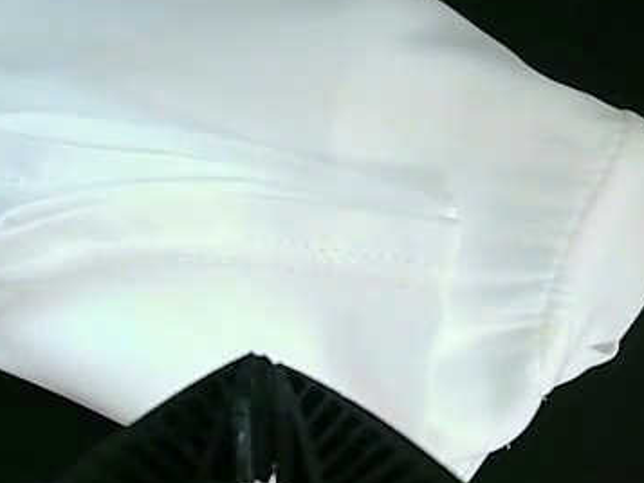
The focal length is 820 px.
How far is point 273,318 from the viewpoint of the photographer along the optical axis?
0.201m

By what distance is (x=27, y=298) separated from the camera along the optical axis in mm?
190

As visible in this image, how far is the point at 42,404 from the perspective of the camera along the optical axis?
22.0 centimetres

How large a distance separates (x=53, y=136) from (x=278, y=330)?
0.070m

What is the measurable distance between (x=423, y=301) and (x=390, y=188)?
1.20 inches

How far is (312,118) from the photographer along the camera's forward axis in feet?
0.656

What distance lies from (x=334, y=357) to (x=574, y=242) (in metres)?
0.069

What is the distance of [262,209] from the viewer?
0.649 feet

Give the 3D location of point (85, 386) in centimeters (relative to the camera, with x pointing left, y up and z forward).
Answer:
(5.7, -3.5, 19.7)

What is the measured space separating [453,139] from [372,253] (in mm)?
35

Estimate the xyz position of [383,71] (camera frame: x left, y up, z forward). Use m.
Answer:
(-0.015, 0.042, 0.201)

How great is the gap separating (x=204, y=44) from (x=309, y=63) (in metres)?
0.026

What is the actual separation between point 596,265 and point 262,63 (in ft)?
0.328

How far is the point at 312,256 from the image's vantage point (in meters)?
0.202

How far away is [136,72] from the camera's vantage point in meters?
0.193

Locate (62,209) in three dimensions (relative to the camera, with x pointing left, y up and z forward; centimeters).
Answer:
(5.9, 0.7, 18.4)

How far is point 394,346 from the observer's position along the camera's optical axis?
0.209 metres

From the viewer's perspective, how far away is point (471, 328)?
213 mm
